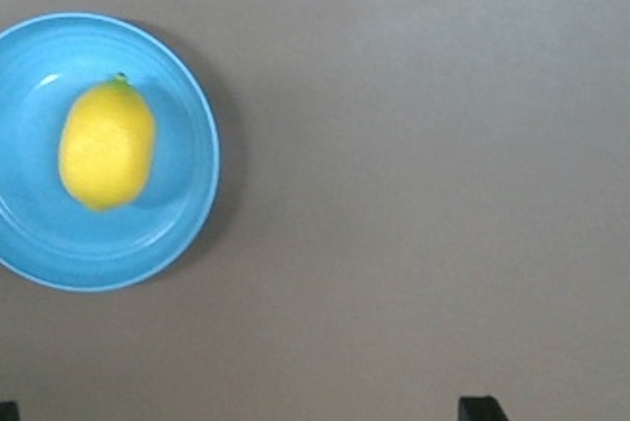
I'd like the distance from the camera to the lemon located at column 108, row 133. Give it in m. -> Approx. 0.477 meters
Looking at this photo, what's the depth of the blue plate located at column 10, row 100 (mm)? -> Approx. 531 millimeters
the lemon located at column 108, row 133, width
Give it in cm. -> Approx. 5.8 centimeters
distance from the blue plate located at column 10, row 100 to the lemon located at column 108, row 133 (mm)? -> Approx. 102 millimeters
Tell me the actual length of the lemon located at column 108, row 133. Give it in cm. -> Approx. 9.1 centimeters
